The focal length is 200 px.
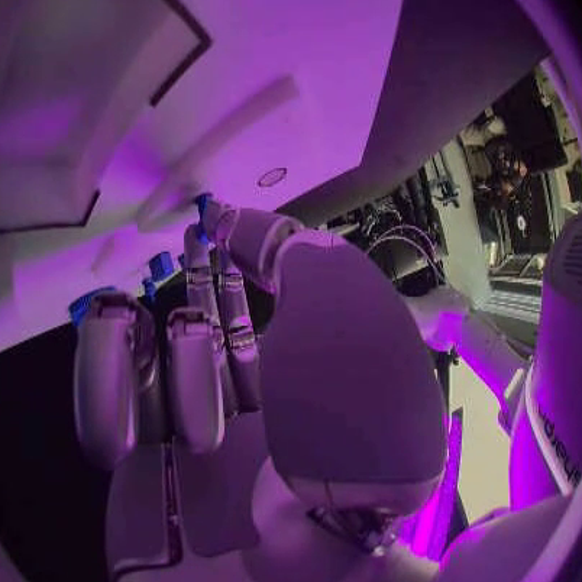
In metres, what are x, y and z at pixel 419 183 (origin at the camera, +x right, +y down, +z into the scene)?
(0.396, -0.262, 0.494)

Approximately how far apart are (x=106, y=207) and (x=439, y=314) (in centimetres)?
55.8

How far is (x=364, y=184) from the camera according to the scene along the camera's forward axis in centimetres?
31.1

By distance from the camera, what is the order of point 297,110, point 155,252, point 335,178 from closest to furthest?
1. point 297,110
2. point 155,252
3. point 335,178

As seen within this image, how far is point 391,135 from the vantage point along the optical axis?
0.506 ft

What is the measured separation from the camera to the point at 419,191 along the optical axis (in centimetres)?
49.0

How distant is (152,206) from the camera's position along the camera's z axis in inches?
3.46

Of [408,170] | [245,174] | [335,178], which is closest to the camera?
[245,174]

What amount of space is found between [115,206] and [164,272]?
0.283 ft

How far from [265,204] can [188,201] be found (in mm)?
97

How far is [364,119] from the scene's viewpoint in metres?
0.11

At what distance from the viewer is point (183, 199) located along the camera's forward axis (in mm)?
98

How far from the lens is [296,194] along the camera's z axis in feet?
0.70

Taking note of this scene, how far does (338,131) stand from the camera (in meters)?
0.12

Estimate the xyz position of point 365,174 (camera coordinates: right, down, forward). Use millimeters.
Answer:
(111, -135, 256)

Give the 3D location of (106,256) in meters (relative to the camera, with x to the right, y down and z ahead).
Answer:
(-0.135, -0.021, 0.101)

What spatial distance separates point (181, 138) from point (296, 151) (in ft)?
0.26

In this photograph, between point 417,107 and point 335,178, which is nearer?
point 417,107

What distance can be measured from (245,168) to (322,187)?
0.15m

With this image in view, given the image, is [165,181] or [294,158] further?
[294,158]

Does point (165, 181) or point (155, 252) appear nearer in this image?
point (165, 181)

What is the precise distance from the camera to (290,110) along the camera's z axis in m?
0.08

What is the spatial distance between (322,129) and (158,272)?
162 mm
